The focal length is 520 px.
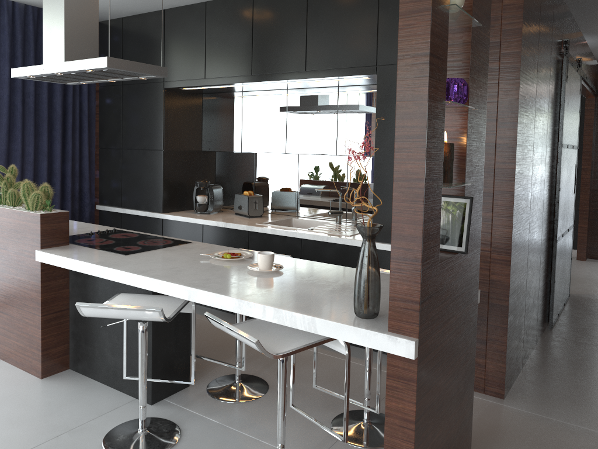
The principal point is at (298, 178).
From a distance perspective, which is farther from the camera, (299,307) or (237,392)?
(237,392)

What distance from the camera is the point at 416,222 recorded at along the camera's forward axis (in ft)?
5.51

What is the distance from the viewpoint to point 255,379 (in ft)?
9.94

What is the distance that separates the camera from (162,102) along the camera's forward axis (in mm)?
4550

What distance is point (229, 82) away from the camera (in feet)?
13.5

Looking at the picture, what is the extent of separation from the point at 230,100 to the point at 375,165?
185cm

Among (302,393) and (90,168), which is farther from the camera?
(90,168)

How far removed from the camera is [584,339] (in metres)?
3.84

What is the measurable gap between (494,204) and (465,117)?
3.36 feet

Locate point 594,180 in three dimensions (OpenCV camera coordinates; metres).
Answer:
(3.87, 0.03, 6.77)

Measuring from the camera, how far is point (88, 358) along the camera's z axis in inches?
119

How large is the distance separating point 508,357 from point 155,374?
1.96m

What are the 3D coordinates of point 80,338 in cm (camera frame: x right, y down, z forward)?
(-129, 95, 306)

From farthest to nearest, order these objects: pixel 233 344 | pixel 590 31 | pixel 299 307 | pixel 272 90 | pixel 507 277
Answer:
1. pixel 590 31
2. pixel 272 90
3. pixel 233 344
4. pixel 507 277
5. pixel 299 307

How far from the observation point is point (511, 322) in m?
2.94

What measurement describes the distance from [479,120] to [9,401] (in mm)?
2745

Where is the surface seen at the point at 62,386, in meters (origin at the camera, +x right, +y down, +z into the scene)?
(-1.33, 1.17, 2.91)

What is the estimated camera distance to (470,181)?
209 cm

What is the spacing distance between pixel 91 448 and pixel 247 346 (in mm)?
1362

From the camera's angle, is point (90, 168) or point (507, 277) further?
point (90, 168)

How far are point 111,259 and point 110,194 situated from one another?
2.45 metres

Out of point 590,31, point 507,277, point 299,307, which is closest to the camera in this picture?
point 299,307

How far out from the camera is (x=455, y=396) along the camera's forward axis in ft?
6.81
